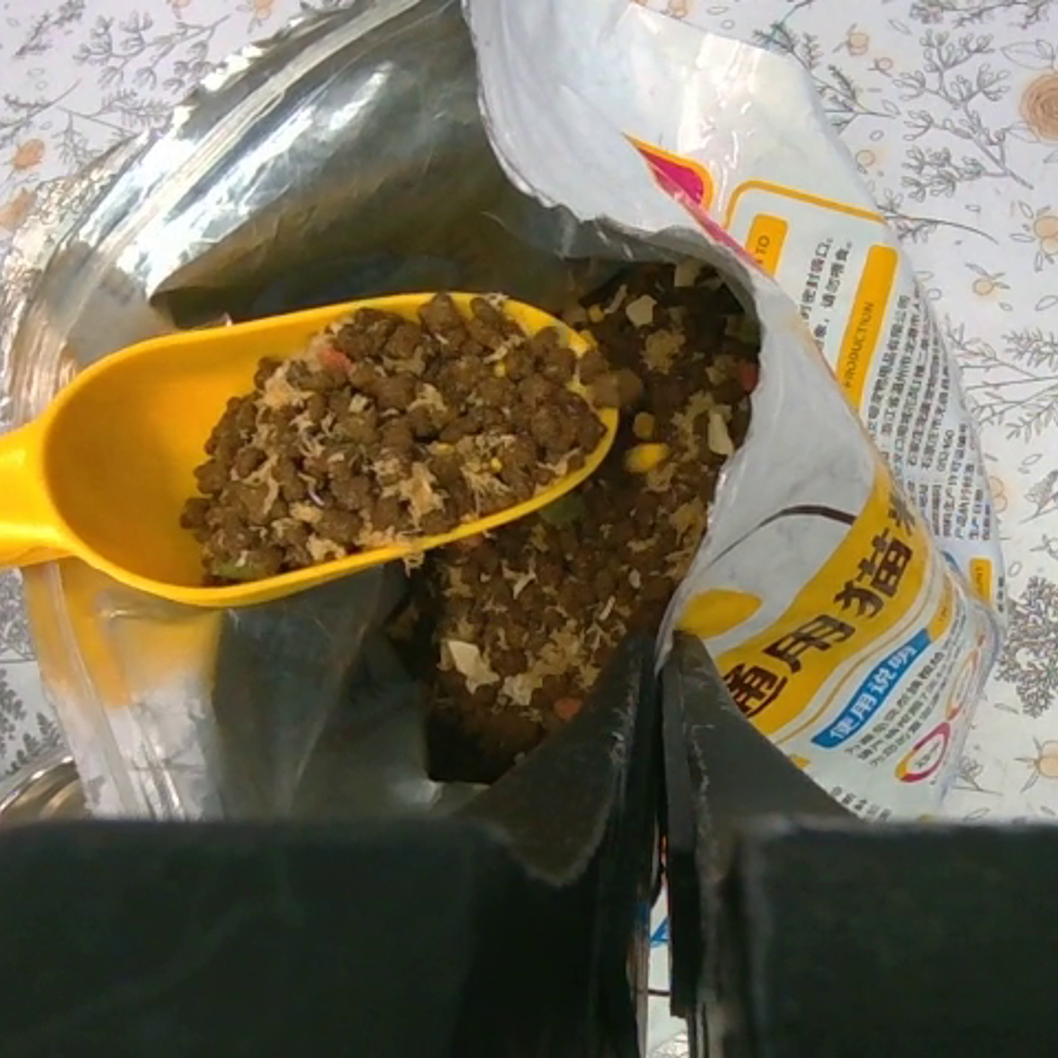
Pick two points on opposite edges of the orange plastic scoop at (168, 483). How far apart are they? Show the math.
True size ≈ 5.4 cm
Opposite edges: (143, 345), (190, 603)
Size in the image = √((190 − 143)² + (603 − 345)²) = 262 px
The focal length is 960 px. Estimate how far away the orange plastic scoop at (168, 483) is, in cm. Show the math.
Distance from the camera = focal length × true size / size in the image = 960 × 5.4 / 262 = 19.8 cm
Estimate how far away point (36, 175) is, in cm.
55.6
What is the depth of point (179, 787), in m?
0.183
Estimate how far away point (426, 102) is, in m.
0.193
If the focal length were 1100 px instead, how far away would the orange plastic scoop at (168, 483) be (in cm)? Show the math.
Distance from the camera = focal length × true size / size in the image = 1100 × 5.4 / 262 = 22.7 cm
